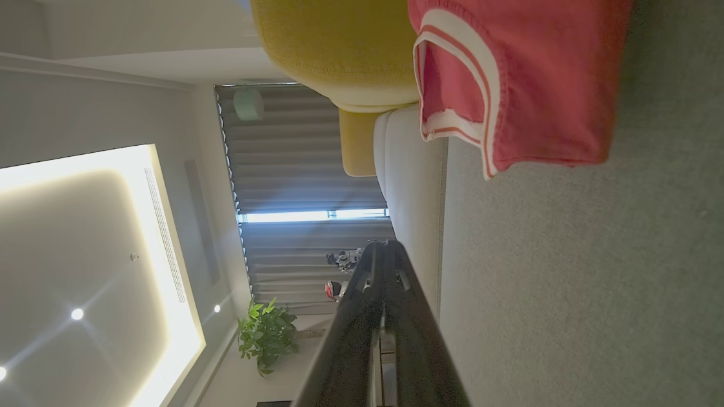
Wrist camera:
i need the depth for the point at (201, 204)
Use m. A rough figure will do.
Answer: roughly 3.7 m
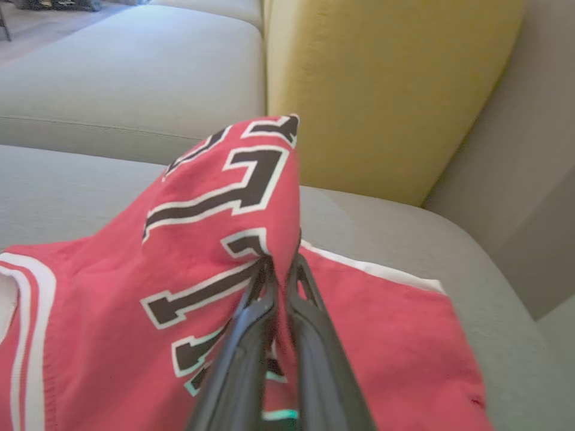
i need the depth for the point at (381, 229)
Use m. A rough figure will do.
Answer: roughly 0.4 m
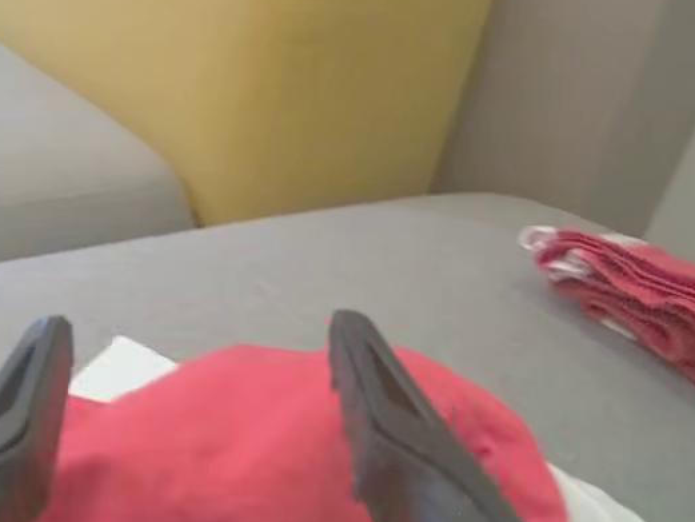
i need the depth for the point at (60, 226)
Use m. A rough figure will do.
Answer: roughly 0.5 m
